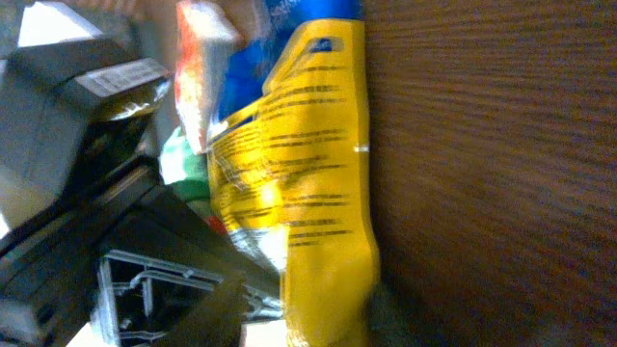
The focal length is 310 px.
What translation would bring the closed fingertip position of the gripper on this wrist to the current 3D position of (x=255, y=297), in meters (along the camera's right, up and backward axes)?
(-0.021, -0.018, -0.038)

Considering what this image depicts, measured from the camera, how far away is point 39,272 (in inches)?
3.93

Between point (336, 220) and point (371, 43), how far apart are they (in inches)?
1.85

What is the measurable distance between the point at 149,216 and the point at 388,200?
101 mm

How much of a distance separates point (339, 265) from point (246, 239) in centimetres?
5.7

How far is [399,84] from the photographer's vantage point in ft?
0.25

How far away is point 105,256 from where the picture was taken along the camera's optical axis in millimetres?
114

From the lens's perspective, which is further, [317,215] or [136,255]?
[136,255]

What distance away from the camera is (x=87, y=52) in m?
0.10

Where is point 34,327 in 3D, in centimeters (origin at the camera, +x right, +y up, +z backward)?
(-8.6, -4.9, -9.8)

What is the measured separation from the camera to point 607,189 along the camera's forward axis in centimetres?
4.4

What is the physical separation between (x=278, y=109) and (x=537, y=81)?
0.06 m

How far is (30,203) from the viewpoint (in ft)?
0.41

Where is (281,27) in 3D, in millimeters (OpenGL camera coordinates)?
(-7, 43, -93)

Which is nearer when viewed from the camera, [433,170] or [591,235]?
[591,235]

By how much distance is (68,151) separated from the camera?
3.60 inches

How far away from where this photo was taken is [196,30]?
0.15 m

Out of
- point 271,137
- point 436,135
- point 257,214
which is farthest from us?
point 257,214

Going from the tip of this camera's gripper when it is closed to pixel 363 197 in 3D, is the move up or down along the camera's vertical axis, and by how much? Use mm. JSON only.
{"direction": "up", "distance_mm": 28}

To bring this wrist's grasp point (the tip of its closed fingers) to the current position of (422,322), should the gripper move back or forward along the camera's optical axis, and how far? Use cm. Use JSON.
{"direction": "back", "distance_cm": 3.2}

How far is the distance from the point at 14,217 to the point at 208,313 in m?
0.11

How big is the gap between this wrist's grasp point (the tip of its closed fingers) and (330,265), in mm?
17

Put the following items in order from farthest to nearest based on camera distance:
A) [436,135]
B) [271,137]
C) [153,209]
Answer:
[153,209] → [271,137] → [436,135]

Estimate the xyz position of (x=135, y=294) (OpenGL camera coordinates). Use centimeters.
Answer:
(-7.0, -5.0, -12.8)

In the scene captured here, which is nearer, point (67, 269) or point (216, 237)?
point (67, 269)

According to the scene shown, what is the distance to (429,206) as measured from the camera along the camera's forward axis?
0.242ft
